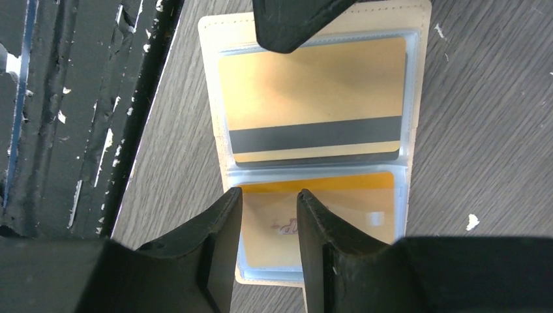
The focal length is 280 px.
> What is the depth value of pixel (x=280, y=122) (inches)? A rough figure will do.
6 in
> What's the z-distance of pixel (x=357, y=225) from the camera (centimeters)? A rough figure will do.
16 cm
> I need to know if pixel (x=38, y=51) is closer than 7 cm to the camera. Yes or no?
No
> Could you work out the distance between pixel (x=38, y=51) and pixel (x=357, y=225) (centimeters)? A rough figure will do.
20 cm
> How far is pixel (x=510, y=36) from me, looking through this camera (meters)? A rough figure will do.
0.13 m
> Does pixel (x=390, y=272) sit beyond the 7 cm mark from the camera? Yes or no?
No
